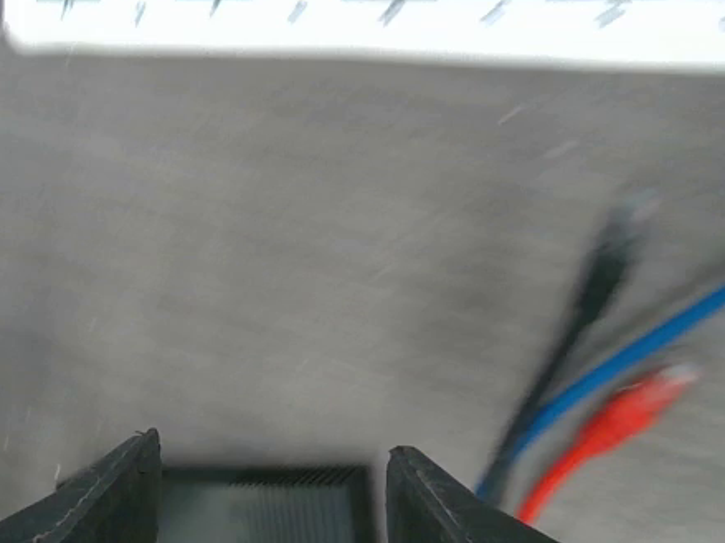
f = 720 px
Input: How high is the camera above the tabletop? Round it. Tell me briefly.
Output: It's 27 centimetres up.
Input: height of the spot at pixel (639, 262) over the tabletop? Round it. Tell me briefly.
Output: Its height is 0 centimetres.
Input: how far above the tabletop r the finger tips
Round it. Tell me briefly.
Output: The drop is 14 centimetres.
